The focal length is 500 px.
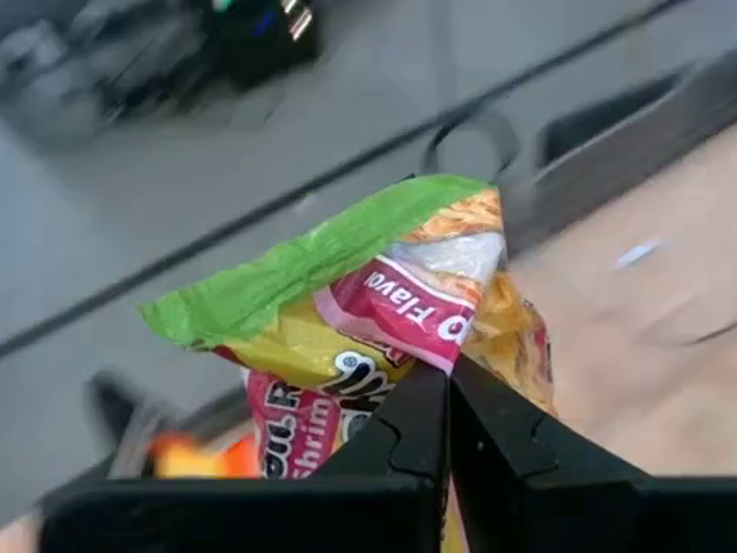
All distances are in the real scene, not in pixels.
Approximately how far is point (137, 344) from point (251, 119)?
1.080 m

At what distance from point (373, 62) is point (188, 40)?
0.811 m

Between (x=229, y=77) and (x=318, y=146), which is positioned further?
(x=229, y=77)

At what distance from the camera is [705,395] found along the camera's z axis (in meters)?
0.332

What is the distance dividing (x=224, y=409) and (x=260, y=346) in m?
0.314

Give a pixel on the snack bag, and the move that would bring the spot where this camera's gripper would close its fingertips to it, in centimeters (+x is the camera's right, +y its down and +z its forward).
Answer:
[373, 314], offset (-1.4, -1.2, -0.4)

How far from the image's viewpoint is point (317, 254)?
4.44 inches

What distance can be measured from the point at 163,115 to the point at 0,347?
1181 millimetres

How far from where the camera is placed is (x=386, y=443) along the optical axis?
0.066m

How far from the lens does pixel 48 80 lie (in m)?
2.356

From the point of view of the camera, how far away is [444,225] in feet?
0.375

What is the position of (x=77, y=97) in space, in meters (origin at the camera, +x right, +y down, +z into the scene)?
(-1.407, -0.867, 2.461)

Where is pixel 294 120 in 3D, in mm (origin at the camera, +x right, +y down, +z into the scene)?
(-306, -645, 2079)

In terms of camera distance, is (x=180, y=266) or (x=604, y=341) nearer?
(x=604, y=341)

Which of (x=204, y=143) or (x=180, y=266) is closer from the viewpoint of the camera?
(x=180, y=266)

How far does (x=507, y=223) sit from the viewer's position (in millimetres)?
431

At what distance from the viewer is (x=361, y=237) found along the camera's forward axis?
0.113 meters

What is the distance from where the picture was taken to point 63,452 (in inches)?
55.06
